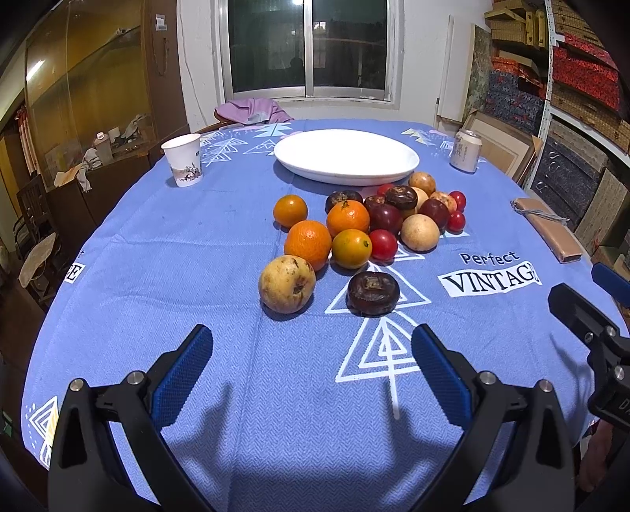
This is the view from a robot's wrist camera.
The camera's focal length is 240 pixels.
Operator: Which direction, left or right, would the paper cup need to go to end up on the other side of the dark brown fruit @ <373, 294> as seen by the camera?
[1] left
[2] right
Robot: [2] right
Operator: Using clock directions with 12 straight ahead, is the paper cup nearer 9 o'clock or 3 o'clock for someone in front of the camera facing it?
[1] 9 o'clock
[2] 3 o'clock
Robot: [2] 3 o'clock
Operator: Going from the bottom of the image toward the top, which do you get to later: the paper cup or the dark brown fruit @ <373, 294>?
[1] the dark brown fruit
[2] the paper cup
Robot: [2] the paper cup
